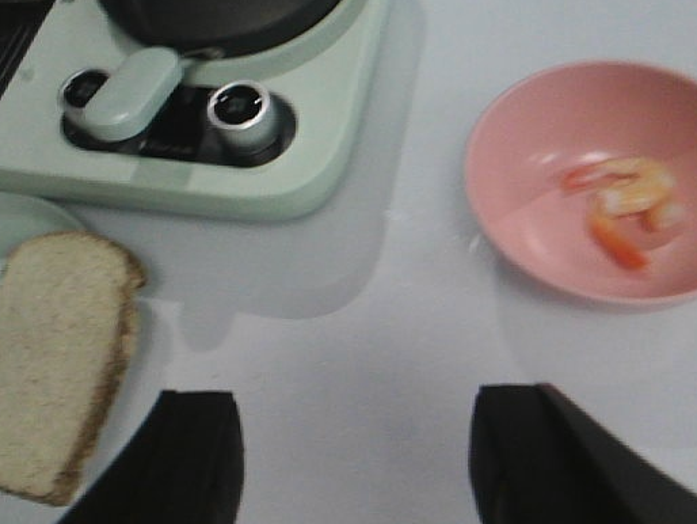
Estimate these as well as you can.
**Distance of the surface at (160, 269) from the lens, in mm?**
384 millimeters

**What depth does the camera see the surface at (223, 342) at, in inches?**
14.1 inches

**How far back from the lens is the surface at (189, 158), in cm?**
34.0 centimeters

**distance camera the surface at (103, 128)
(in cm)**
30.3 centimeters

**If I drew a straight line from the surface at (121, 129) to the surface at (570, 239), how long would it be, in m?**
0.219 meters

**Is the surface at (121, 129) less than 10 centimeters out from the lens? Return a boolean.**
False

